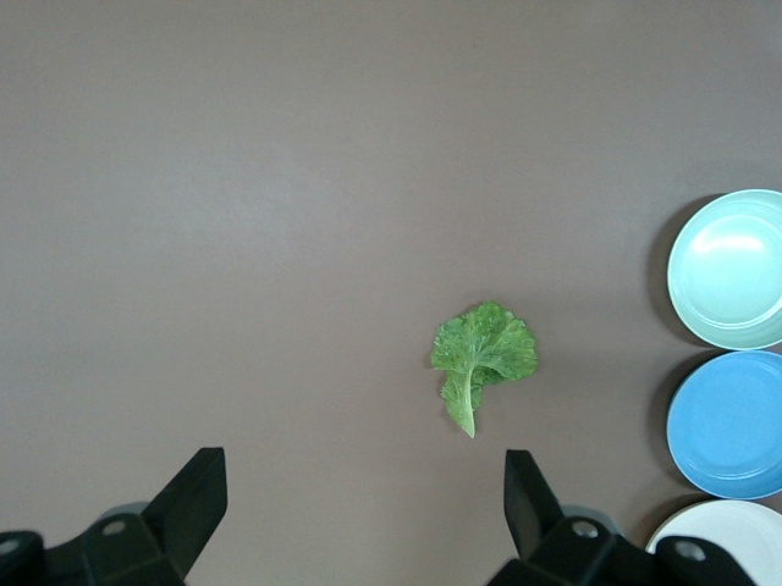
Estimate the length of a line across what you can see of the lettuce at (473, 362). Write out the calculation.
Actual size ≈ 14.4 cm
Edges: (441, 397), (516, 317)
Size in pixels = √((516 − 441)² + (397 − 317)²) = 110 px
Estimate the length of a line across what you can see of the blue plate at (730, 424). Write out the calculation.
Actual size ≈ 19.0 cm
Edges: (723, 354), (723, 497)
Size in pixels = 497 − 354 = 143 px
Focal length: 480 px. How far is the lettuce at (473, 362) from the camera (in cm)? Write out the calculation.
Distance = focal length × actual size ÷ size in pixels = 480 × 14.4 ÷ 110 = 62.8 cm
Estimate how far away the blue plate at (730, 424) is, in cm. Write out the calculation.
Distance = focal length × actual size ÷ size in pixels = 480 × 19.0 ÷ 143 = 63.8 cm
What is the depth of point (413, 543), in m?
0.66
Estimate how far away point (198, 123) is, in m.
0.60
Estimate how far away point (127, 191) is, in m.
0.61
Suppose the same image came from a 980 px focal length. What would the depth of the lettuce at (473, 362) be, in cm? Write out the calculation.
Distance = focal length × actual size ÷ size in pixels = 980 × 14.4 ÷ 110 = 128.3 cm
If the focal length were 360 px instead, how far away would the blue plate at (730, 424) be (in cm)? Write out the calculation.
Distance = focal length × actual size ÷ size in pixels = 360 × 19.0 ÷ 143 = 47.8 cm
